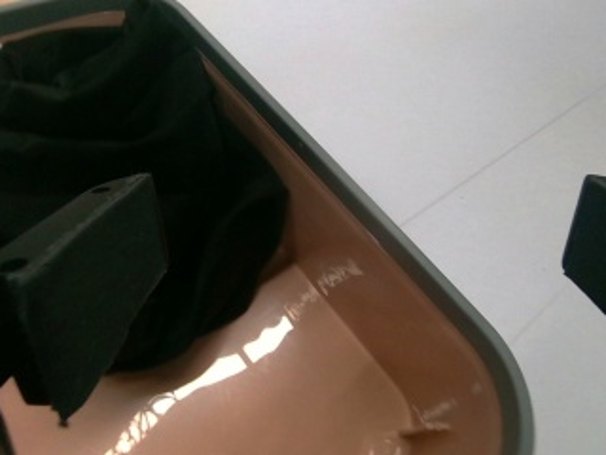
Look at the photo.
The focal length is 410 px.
the black cloth at (80, 124) observed depth:
153 millimeters.
the surface at (326, 385)/the surface at (188, 93) farther from lens:
The surface at (326, 385).
the surface at (421, 220) camera range:
257 millimeters.
the surface at (4, 61) depth value:
195 millimeters.
the surface at (353, 321) distance from lens:
209 millimeters.
measured depth of the surface at (536, 272):
243 millimeters.
the surface at (313, 171) z distance from camera:
170 millimeters.
range the surface at (188, 93) to the black cloth at (80, 124):
39 millimeters.
